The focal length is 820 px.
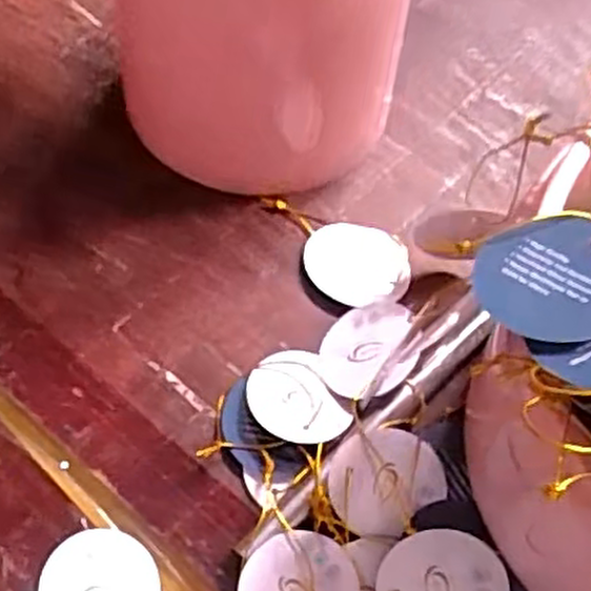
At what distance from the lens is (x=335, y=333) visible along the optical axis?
39.9cm

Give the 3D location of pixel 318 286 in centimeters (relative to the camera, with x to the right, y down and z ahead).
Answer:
(1.1, -0.3, 41.0)

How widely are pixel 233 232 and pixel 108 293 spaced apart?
0.236 ft

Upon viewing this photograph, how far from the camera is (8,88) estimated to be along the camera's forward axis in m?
0.469

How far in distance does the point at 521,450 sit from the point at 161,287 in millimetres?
192

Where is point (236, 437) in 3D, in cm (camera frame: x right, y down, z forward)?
(-2.7, 6.5, 36.7)

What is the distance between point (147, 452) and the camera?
1.198ft

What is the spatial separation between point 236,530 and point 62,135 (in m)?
0.241

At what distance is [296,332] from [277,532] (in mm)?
104

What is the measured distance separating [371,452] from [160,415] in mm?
99

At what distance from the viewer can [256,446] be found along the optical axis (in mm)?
363

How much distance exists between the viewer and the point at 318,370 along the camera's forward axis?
0.383 meters

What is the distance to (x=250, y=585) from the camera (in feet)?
1.064

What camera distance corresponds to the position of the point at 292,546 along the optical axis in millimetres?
335

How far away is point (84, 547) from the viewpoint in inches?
13.27

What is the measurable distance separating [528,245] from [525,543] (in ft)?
0.409

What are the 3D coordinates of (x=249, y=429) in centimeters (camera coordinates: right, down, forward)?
(-2.1, 6.1, 36.7)

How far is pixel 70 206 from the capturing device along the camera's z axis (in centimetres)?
43.1
